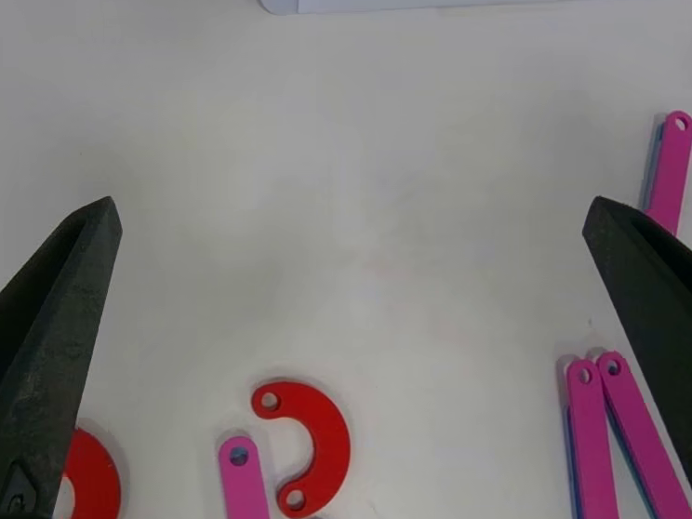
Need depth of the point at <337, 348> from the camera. Relative to the camera, the point at <337, 348> sits at a depth of 33.2 cm.
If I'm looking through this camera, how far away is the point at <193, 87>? The point at <193, 87> appears at a camera distance of 35.1 cm.
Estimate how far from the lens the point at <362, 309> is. The camera's distance to the point at <362, 309> comes out to 34.1 cm.
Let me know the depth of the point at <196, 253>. The point at <196, 253> appears at a camera distance of 32.6 cm.
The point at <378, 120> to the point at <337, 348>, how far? The distance of the point at <378, 120> from the point at <337, 348> is about 14.3 cm.
